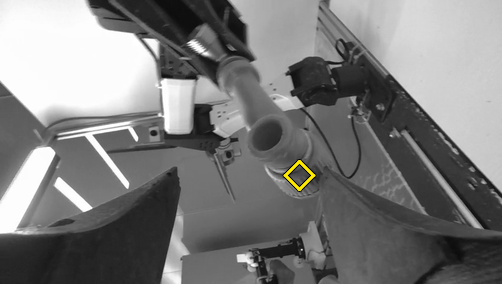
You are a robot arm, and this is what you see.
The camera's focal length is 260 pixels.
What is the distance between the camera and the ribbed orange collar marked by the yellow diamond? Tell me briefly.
12.1 centimeters or so.
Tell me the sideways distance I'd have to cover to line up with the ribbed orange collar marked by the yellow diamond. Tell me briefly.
2.4 centimeters to the right.
